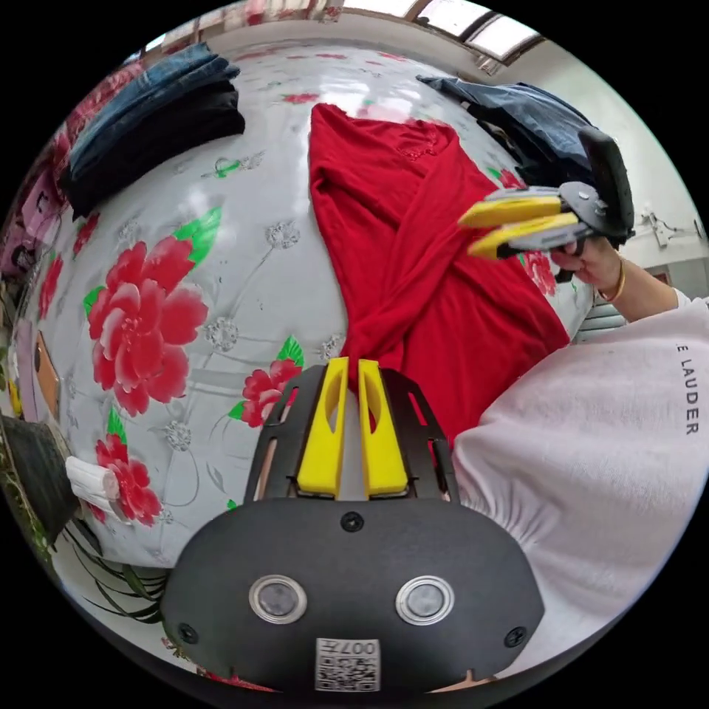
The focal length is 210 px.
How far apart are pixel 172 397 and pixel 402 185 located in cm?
36.9

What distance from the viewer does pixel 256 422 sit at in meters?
0.177

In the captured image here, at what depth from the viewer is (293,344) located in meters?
0.188

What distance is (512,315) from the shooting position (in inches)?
9.38

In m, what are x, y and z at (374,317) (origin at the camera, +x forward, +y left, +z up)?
(0.192, -0.017, 0.040)

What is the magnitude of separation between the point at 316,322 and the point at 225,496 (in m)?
0.205

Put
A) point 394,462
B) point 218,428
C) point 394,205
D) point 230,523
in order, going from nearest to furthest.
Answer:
point 230,523, point 394,462, point 218,428, point 394,205

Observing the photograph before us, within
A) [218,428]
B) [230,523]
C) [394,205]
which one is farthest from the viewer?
[394,205]

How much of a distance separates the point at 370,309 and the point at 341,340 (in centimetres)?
4.1

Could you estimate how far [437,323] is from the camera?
21.7 centimetres

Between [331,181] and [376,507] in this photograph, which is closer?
[376,507]

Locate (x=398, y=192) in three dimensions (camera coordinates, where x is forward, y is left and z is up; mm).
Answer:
(211, -54, 214)

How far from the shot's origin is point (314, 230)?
194 mm

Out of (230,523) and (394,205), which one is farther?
(394,205)

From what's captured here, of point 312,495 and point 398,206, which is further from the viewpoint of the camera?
point 398,206

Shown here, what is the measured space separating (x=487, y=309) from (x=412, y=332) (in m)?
0.122

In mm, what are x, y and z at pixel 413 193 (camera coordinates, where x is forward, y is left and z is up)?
(215, -75, 218)

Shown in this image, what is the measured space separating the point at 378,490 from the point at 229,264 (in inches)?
8.85

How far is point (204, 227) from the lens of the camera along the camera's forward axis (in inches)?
6.48

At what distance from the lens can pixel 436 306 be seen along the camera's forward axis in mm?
218

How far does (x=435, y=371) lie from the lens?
8.40 inches

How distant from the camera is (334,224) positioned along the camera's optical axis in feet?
0.629

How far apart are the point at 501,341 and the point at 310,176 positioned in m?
0.314
